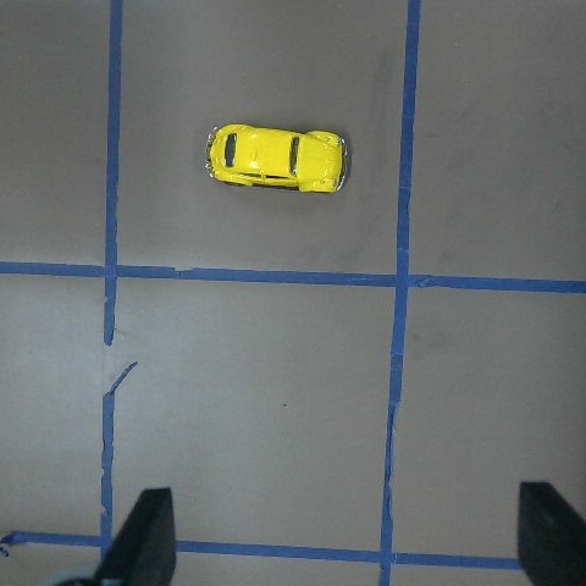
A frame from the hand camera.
Determine whether the car at (244,155) is narrower than 1.8 cm. Answer in JSON.
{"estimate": false}
Longest visible extent of the car at (244,155)? Use centimetres. Answer in JSON.
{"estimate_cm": 11}
